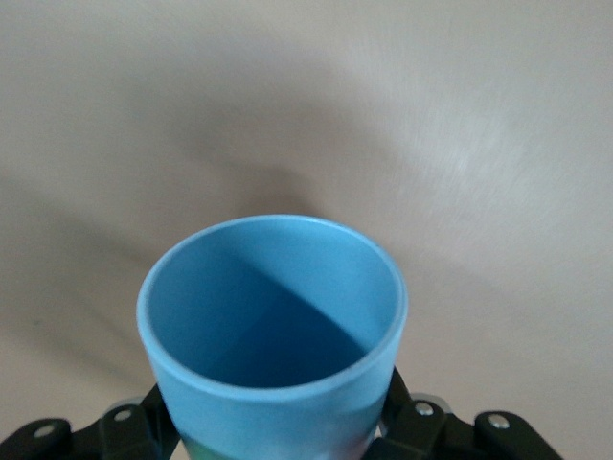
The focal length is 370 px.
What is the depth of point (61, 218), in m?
0.231
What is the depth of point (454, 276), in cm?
21.1
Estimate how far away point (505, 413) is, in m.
0.104
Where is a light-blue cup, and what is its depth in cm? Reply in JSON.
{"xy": [271, 316], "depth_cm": 15.5}
